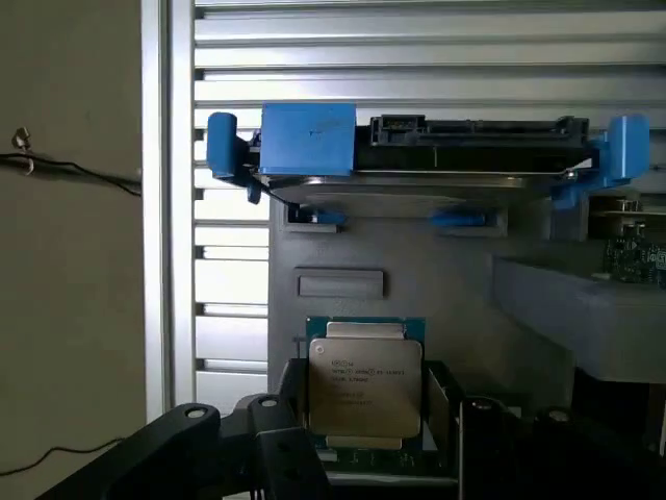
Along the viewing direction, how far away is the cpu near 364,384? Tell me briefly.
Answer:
Close to 13.8 cm.
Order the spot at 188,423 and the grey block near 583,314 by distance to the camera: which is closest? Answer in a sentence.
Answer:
The spot at 188,423 sits closer.
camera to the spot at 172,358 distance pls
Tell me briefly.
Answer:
Roughly 28.6 cm.
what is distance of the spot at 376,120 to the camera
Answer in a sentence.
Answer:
The camera is 11.4 cm from the spot at 376,120.
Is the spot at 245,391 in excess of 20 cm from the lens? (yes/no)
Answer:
yes
